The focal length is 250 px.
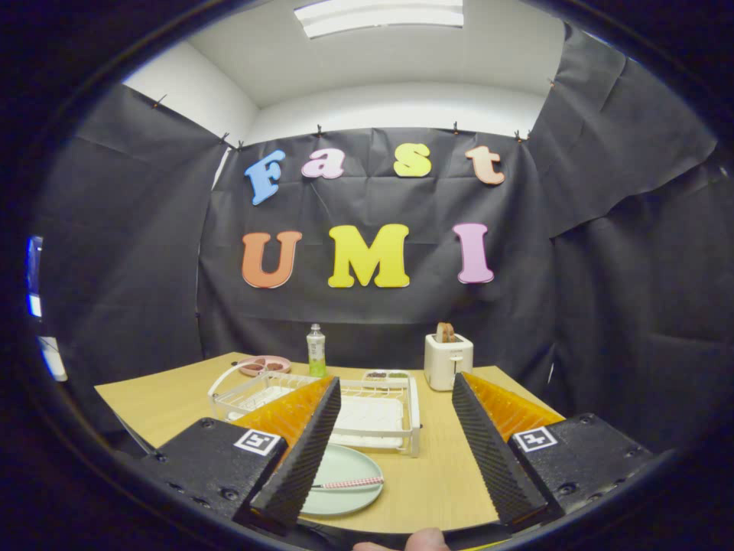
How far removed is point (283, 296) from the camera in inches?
43.09

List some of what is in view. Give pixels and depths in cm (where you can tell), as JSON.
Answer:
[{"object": "pale green plate", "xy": [347, 470]}, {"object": "white toaster", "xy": [448, 360], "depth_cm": 63.4}, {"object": "small tray", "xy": [386, 376], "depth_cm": 78.5}, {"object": "green bottle", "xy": [315, 351], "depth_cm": 77.5}, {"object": "pink dish", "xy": [264, 366], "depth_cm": 77.7}, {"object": "wooden table", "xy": [428, 475]}]

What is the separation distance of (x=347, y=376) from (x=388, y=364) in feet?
0.843

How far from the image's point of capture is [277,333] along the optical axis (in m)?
1.065

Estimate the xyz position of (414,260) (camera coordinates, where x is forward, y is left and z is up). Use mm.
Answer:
(1079, -211, 76)

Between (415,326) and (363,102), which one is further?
(363,102)

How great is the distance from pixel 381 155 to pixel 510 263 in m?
0.920

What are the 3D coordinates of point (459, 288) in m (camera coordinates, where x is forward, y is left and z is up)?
(1.031, -0.404, -0.063)

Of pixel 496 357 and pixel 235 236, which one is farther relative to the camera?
pixel 235 236

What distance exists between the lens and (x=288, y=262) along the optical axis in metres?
1.121

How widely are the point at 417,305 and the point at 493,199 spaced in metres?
0.721

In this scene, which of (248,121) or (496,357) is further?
(248,121)

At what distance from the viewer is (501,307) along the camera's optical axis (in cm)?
99.5

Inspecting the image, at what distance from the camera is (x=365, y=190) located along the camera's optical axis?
115.5 centimetres

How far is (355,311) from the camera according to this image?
41.67 inches

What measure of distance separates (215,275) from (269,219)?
442 mm

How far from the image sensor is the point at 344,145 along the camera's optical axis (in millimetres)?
1217

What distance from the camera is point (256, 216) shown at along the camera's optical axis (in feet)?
3.875
